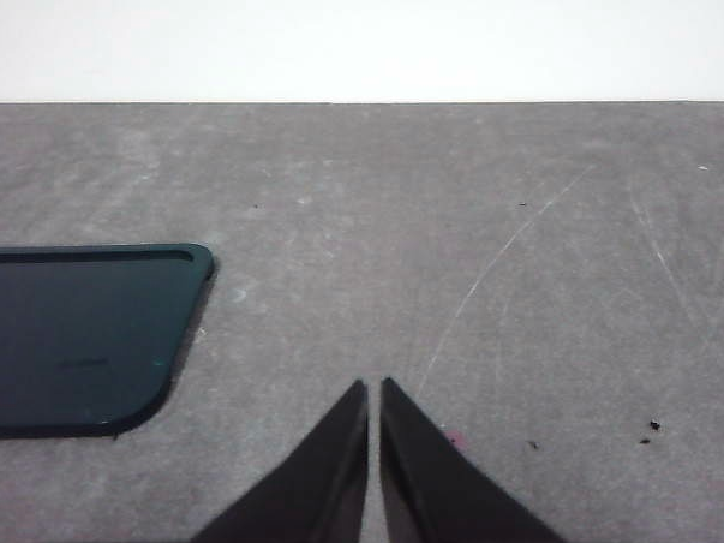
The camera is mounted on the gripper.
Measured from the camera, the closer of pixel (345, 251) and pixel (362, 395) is pixel (362, 395).
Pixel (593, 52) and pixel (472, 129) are one hundred eighty millimetres apart.
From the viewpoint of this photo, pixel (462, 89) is six hundred sixty-one millimetres away.
